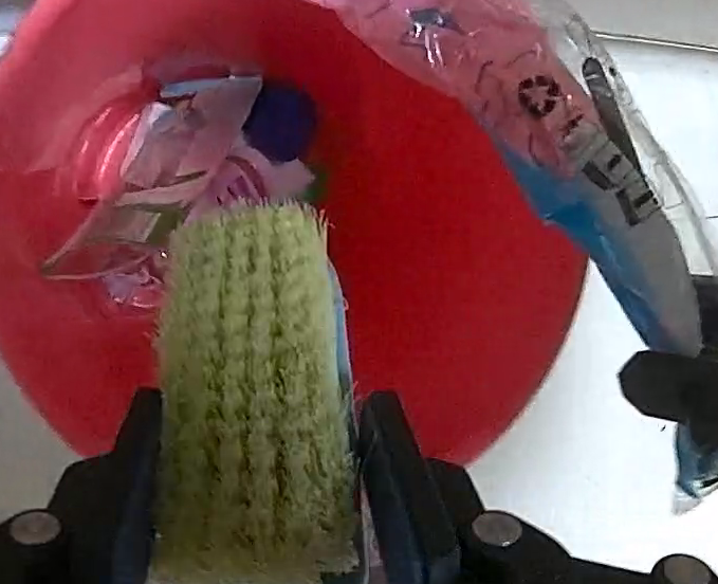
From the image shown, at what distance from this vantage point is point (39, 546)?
6.8cm

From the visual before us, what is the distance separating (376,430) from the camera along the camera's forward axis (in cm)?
10.2

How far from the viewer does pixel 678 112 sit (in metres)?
0.557

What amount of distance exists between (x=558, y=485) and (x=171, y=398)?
530mm

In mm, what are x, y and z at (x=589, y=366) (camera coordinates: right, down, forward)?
(209, 69, 558)

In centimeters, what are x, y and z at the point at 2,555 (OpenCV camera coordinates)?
(-4.1, 3.3, 6.5)

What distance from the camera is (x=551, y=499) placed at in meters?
0.562

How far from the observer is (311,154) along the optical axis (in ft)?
1.082

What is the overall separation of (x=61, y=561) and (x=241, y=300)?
0.060 meters

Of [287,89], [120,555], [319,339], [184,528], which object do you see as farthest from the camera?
[287,89]

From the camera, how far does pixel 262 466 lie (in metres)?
0.100

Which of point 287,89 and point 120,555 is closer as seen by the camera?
point 120,555

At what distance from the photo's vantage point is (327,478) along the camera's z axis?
0.332 ft

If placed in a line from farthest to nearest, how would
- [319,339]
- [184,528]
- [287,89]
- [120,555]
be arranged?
[287,89], [319,339], [184,528], [120,555]

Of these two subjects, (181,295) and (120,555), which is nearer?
(120,555)

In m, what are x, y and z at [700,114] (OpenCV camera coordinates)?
(0.349, -0.166, 0.570)

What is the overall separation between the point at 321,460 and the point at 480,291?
186 millimetres

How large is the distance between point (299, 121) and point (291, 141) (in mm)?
11

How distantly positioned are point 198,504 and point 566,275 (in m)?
0.188

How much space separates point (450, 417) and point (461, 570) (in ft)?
0.633

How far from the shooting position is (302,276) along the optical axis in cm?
12.2

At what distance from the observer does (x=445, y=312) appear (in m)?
0.287
